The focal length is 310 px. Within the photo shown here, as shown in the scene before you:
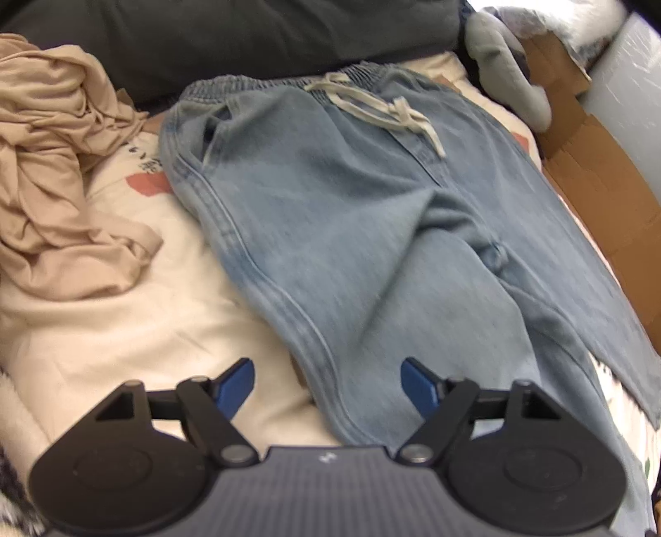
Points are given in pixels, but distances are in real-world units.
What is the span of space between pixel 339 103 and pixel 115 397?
1.106 ft

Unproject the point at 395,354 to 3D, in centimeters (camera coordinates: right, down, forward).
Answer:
(3.9, 4.5, 17.9)

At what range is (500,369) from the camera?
0.18 meters

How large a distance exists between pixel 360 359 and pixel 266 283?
6.7cm

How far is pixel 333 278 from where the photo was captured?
16.4cm

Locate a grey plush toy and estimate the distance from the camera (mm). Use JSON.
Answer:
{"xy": [508, 66], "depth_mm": 381}

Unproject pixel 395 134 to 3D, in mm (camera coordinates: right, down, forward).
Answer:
(69, -160, 301)

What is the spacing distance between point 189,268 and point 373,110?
263mm

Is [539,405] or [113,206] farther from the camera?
[113,206]

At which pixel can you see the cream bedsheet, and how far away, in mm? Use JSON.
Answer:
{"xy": [103, 338], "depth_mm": 139}

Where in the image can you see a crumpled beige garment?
[62,174]

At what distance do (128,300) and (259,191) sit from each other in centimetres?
11.9

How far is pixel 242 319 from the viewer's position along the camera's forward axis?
0.17 metres

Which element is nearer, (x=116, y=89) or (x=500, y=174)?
(x=116, y=89)

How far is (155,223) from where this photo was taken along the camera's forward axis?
7.54 inches

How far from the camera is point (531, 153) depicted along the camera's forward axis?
42.5 centimetres

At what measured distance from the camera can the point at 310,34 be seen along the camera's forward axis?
0.992 ft

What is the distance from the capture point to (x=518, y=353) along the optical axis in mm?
196

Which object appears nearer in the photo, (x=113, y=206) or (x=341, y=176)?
(x=113, y=206)

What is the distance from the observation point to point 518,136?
1.373 ft
